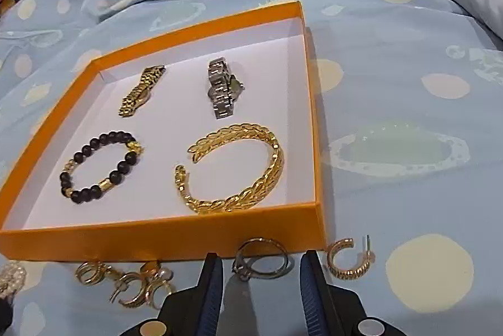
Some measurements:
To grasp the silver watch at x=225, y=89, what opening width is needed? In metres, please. 0.023 metres
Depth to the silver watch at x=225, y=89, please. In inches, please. 8.9 inches
